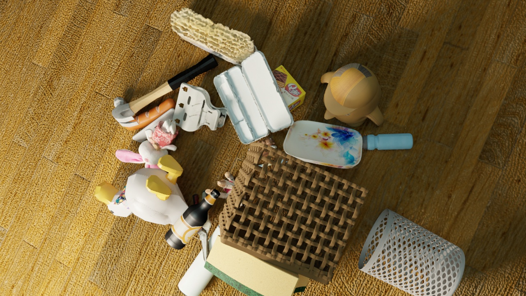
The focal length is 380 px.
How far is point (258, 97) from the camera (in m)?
0.96
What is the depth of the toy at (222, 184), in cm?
101.1
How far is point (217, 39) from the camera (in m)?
1.04
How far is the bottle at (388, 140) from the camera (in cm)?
96.0
